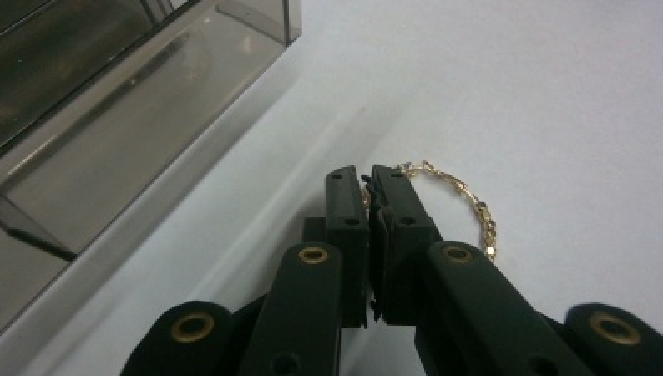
> depth of the point at (286,127)
In cm, please. Round it.
13cm
> For this image, determine the depth of the point at (124,166). In cm, please. Round it.
7cm
> What distance separates the point at (139,9) from the point at (286,127) (cm)? Round it.
8cm
> What depth would a depth sensor at the camera report for the point at (279,318) (cm)? Round it.
5cm
> The point at (486,12) — depth (cm)? Round it.
16cm
